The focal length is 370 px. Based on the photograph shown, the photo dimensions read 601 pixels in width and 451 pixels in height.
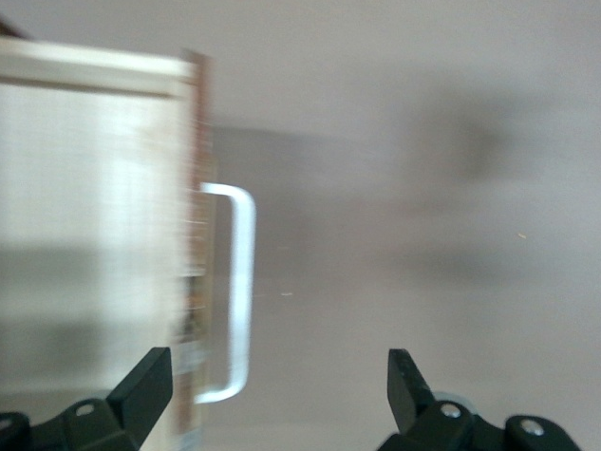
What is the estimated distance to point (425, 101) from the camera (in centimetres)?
44.9

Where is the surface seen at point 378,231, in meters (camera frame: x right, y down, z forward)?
(0.096, 0.007, 0.454)

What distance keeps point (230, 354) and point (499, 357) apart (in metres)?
0.359

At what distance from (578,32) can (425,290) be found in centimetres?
38.6

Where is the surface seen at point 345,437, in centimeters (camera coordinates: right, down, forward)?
(5.8, 27.4, 46.8)

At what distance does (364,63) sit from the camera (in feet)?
1.428

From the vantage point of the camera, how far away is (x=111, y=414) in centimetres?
10.7

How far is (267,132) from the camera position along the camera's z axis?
0.425 m

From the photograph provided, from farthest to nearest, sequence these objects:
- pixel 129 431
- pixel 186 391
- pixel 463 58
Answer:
pixel 463 58
pixel 186 391
pixel 129 431

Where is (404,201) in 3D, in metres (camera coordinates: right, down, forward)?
(0.130, -0.029, 0.456)

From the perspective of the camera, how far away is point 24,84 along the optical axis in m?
0.263

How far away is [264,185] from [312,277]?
4.91 inches

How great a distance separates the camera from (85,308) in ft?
0.928

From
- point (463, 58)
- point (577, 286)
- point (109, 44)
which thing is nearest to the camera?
point (109, 44)

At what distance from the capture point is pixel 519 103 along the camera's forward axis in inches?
18.41

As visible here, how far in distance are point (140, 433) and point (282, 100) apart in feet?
1.222

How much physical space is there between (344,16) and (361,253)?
279 mm

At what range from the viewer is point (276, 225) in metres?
0.435

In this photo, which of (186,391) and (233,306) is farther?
(233,306)

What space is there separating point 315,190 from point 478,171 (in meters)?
0.213

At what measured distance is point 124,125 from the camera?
0.276 m

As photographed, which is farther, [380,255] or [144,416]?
[380,255]
